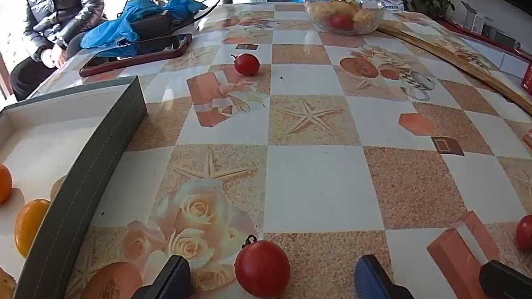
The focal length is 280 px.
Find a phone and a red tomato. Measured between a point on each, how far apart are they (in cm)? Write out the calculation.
Phone: at (167, 47), depth ≈ 30.5 cm
Red tomato: at (262, 267), depth ≈ 10.3 cm
Gap across the image ≈ 25.3 cm
Depth gap = 30.5 - 10.3 = 20.2 cm
Distance = √(gap across the image² + depth gap²) = √(25.3² + 20.2²) = 32.4 cm
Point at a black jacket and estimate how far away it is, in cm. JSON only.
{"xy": [76, 0], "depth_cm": 79.8}
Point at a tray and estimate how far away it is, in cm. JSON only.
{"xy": [76, 131], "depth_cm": 19.6}
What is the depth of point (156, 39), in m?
0.331
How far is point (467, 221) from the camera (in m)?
0.134
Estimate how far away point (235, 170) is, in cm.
16.3
